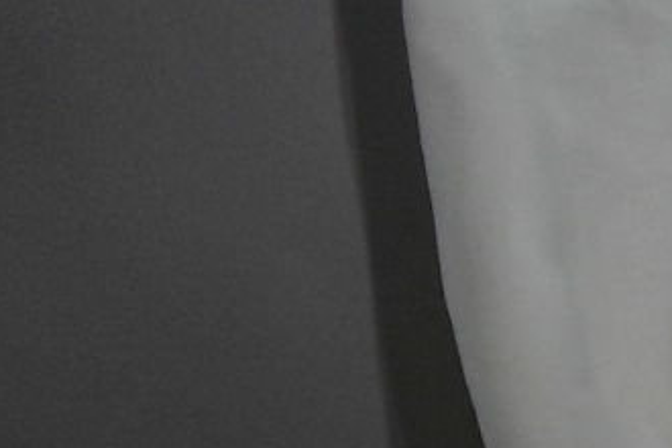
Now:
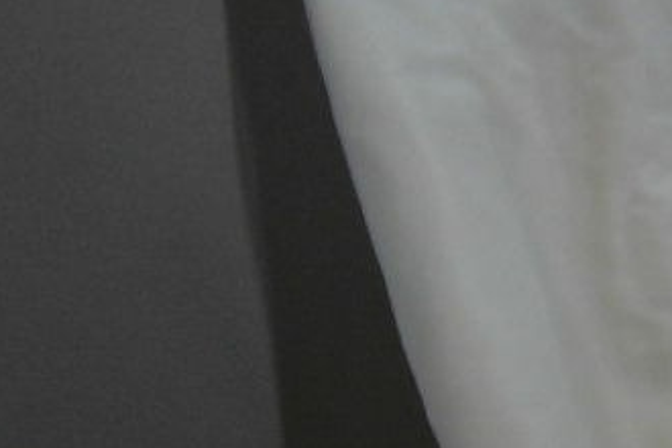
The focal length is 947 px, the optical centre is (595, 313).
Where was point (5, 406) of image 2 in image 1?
[118, 431]
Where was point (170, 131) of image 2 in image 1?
[305, 109]
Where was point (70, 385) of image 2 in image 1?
[192, 407]
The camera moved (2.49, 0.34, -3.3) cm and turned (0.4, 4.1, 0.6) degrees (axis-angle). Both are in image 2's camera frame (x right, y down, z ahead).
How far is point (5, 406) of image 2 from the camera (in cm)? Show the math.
Same point in image 1: (118, 431)
Lens distortion: small
With the camera's turn undone = (118, 431) rotated by (-0.4, -4.1, -0.6) degrees = (31, 448)
Disparity in y = 448 - 406 = 42 px
Pixels from centre = 448 - 313 = 135 px
Depth = (focal length * move down - pixels from centre * move ahead) / disparity = (947 * 0.34 - 135 * (-3.3)) / 42 = (321.98 - (-445.5)) / 42 = 767.48 / 42 = 18.3 cm
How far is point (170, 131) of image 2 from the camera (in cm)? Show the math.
Same point in image 1: (305, 109)
Lens distortion: small
With the camera's turn undone = (305, 109) rotated by (-0.4, -4.1, -0.6) degrees = (227, 114)
Disparity in x = 227 - 170 = 57 px
Pixels from centre = 227 - 595 = -368 px
Depth = (focal length * move right - pixels from centre * move ahead) / disparity = (947 * 2.49 - (-368) * (-3.3)) / 57 = (2358.03 - 1214.4) / 57 = 1143.63 / 57 = 20.1 cm
